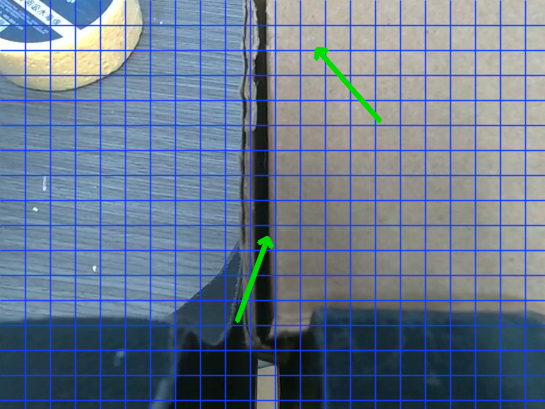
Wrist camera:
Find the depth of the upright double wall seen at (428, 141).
about 0.057 m
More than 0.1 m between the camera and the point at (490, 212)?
no
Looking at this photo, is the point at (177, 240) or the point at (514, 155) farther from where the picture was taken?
the point at (177, 240)
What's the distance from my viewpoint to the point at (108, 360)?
about 0.032 m
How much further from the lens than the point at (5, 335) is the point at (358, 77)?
about 0.027 m
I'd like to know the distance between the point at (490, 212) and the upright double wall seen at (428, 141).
about 0.013 m
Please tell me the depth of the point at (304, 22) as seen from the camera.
about 0.063 m
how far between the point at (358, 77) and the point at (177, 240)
about 0.192 m
